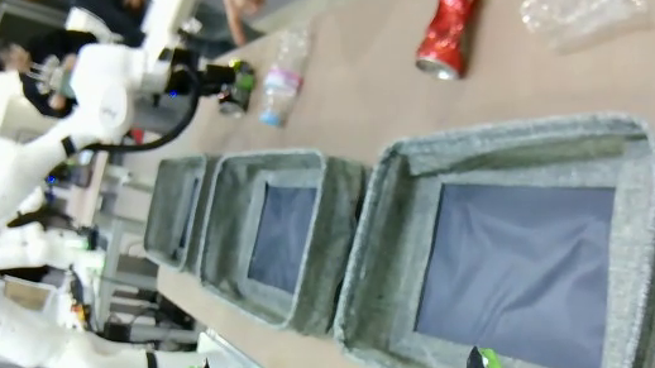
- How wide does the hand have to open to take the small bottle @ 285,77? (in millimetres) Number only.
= 57
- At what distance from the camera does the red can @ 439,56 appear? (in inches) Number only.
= 18.1
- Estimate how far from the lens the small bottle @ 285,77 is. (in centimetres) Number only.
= 72.8
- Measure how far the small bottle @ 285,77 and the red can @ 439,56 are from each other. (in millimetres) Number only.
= 336
